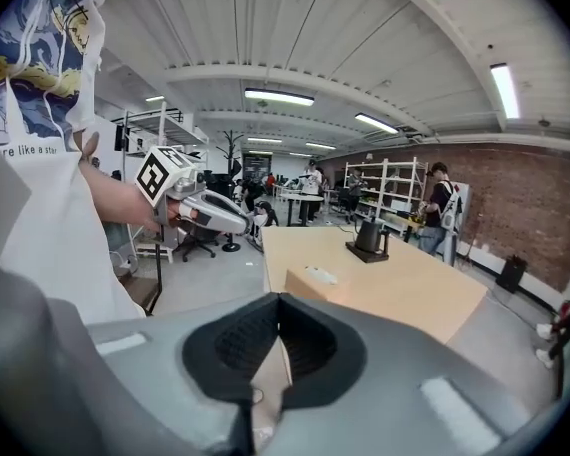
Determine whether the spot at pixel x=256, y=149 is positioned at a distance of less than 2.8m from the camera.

No

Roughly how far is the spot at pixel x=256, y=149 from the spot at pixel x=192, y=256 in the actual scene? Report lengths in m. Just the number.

4.35

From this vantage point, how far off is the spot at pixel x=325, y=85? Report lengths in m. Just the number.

1.83

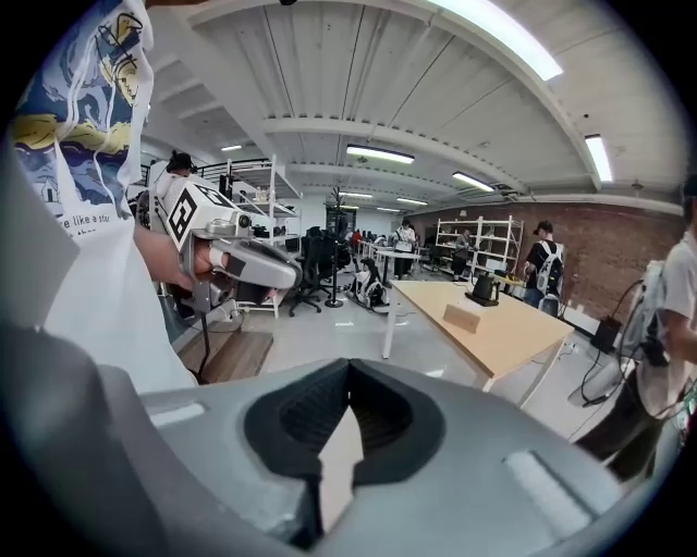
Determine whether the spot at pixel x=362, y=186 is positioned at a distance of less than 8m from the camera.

Yes

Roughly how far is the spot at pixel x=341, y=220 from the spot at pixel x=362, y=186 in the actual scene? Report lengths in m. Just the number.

3.53

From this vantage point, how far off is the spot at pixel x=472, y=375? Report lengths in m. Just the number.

1.21

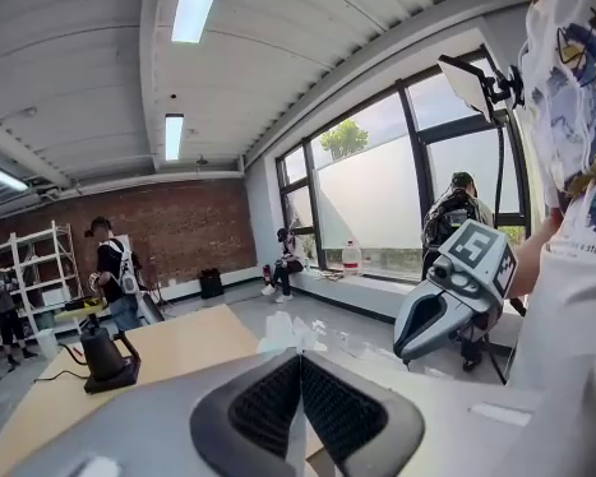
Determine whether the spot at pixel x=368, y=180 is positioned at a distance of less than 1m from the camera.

No

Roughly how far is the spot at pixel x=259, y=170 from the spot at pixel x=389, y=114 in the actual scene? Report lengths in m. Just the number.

2.69

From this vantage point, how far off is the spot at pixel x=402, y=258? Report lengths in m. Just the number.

2.06

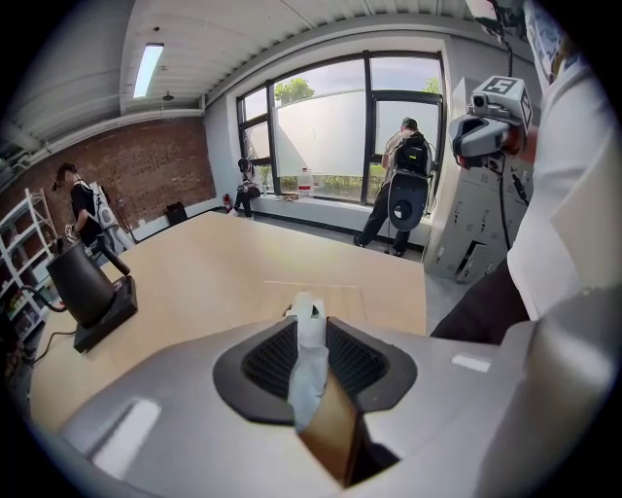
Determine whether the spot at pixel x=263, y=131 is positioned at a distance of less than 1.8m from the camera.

No

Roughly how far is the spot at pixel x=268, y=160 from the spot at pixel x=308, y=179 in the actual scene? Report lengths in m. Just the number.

1.09

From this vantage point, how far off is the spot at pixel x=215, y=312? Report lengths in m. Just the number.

0.21

